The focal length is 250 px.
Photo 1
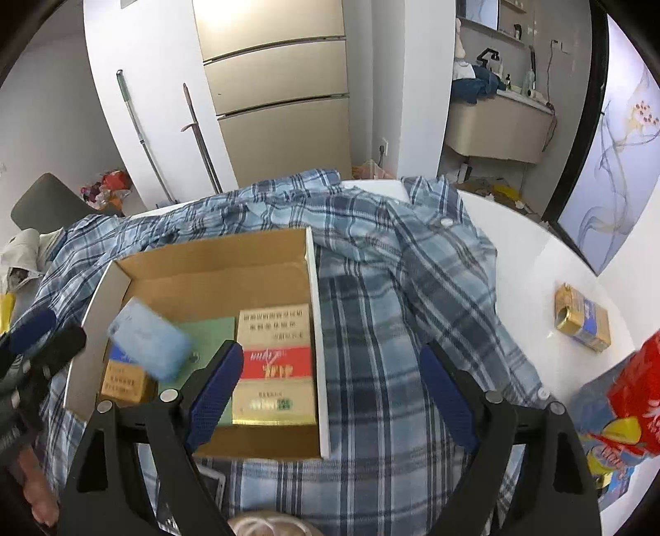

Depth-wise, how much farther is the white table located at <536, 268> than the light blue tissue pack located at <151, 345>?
Roughly 7.7 centimeters
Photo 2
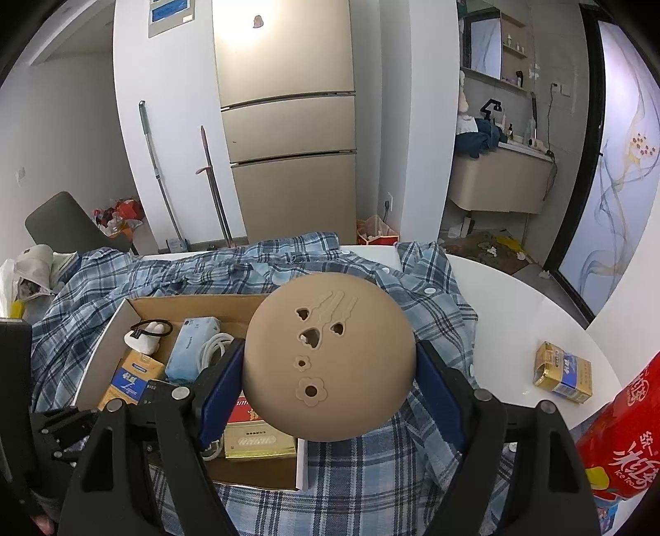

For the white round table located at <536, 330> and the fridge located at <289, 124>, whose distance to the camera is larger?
The fridge
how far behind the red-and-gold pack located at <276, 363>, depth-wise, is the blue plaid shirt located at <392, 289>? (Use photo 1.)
Roughly 4.9 centimeters
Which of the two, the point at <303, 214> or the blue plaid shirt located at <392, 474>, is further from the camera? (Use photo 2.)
The point at <303, 214>
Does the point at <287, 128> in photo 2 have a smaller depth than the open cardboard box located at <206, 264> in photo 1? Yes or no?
No
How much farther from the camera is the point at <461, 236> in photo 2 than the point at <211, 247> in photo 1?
153.6 centimeters
